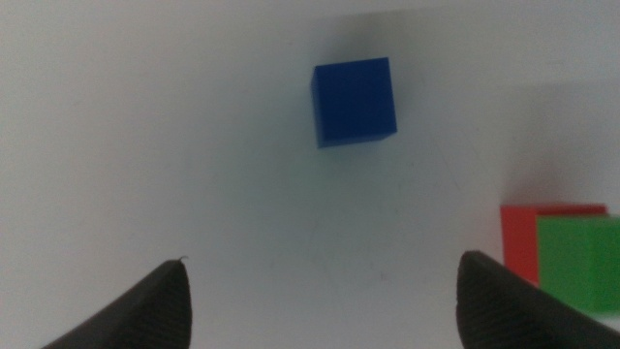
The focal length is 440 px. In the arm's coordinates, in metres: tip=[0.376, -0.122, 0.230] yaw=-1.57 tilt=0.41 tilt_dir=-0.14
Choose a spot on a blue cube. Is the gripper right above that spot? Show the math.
Blue cube: pixel (352, 85)
Where the gripper would land: (303, 220)
Error right in the picture: about 0.034 m
Error up in the picture: about 0.090 m
Picture right, in the arm's axes = (cos(yaw), sin(yaw)) = (cos(-1.57), sin(-1.57)) = (0.001, -1.000)
Picture up, in the arm's axes = (-sin(yaw), cos(yaw)) = (1.000, 0.001)
Move = error right * picture right + error up * picture up = 0.034 * (0.001, -1.000) + 0.090 * (1.000, 0.001) = (0.090, -0.034) m
New position = tip + move = (0.376, -0.122) + (0.090, -0.034) = (0.466, -0.156) m
Distance to move = sqrt(0.090^2 + (-0.034)^2) = 0.096 m
Lined up (within 0.02 m)? 0.096 >= 0.02, so no
